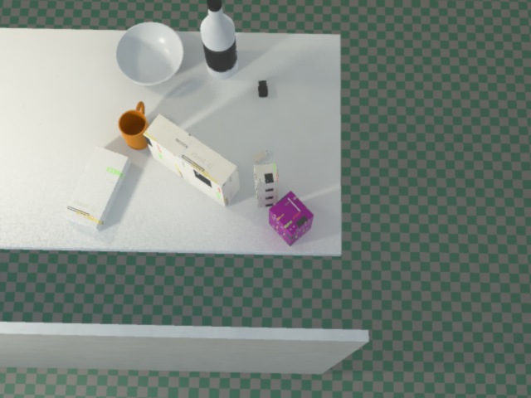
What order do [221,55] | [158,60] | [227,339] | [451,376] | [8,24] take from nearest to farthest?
[227,339], [221,55], [158,60], [451,376], [8,24]

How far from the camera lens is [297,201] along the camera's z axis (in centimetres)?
164.0

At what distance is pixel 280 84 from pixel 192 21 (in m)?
1.056

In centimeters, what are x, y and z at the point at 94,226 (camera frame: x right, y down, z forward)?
(-38.5, 6.3, 171.6)

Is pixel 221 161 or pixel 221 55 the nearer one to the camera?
pixel 221 161

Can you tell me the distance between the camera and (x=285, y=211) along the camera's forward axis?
64.37 inches

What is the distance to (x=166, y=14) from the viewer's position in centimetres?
279.9

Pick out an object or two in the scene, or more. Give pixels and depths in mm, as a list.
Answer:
- box (266, 184): 1592 mm

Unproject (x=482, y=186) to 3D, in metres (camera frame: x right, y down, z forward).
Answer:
(0.747, -0.041, 2.618)

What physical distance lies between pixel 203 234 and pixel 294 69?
18.36 inches

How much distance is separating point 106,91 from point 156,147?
269 mm

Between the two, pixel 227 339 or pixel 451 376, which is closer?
pixel 227 339

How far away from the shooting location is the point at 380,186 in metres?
2.620

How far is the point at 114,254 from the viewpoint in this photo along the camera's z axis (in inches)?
100.67

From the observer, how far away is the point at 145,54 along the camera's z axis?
73.55 inches

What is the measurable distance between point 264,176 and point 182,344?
0.381m

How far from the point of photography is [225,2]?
9.227ft

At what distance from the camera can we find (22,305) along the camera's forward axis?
8.238 ft
